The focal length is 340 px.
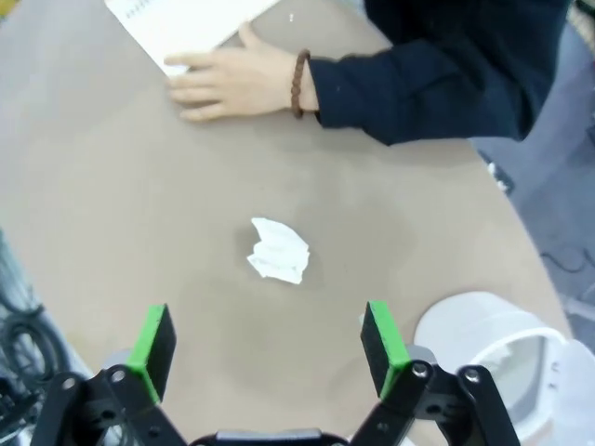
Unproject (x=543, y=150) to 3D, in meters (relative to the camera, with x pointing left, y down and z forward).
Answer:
(-1.080, -0.360, 1.178)

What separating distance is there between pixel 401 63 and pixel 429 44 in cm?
4.3

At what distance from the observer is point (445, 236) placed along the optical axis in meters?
0.360

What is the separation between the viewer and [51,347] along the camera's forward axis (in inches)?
21.67

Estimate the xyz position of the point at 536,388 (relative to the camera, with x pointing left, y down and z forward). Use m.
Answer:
(-0.251, 0.164, 0.264)

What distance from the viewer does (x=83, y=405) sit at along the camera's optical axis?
0.077 meters

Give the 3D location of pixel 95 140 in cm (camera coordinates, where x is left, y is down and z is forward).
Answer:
(26.0, -11.9, 37.1)

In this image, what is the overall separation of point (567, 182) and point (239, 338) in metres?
1.569

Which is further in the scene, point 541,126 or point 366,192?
point 541,126

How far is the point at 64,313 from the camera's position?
39.9 centimetres

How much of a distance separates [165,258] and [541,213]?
147.3cm

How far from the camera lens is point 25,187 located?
384mm

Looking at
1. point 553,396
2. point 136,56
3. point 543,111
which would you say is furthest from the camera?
point 543,111

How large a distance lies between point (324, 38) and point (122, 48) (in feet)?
0.862

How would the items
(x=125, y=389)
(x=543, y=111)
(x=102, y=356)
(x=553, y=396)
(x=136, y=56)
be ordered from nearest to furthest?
1. (x=125, y=389)
2. (x=553, y=396)
3. (x=136, y=56)
4. (x=102, y=356)
5. (x=543, y=111)

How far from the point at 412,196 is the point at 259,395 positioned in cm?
30.2

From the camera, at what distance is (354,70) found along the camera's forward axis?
294 millimetres

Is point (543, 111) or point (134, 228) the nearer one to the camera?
point (134, 228)

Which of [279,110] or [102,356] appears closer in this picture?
[279,110]

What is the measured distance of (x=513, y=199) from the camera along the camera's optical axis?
1.203 meters

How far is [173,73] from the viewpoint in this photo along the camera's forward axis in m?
0.356

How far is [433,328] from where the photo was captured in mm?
332

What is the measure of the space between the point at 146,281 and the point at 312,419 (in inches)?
10.81
